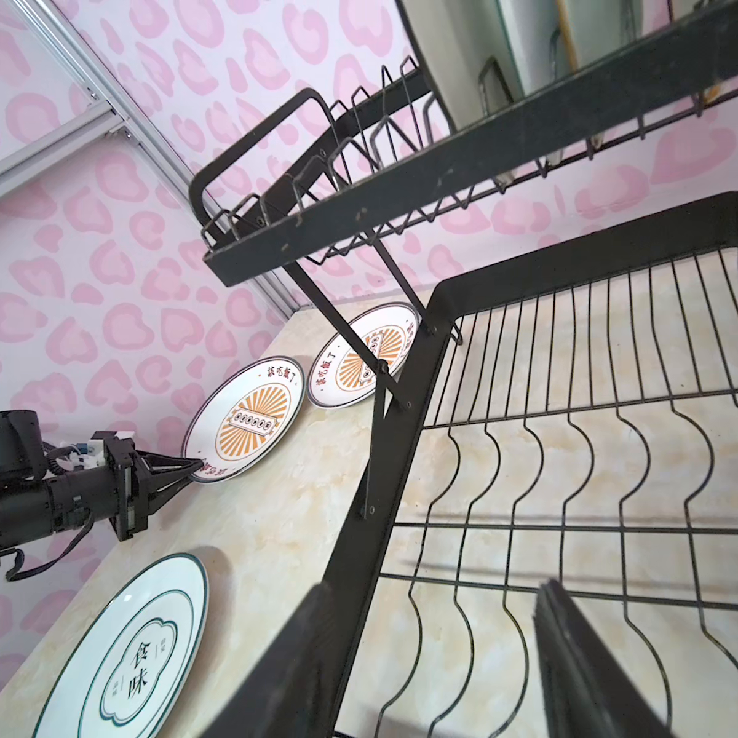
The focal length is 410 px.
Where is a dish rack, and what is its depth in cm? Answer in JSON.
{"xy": [615, 382], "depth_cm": 33.4}
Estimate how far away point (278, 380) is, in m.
0.65
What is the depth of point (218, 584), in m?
0.43
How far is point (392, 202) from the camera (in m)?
0.16
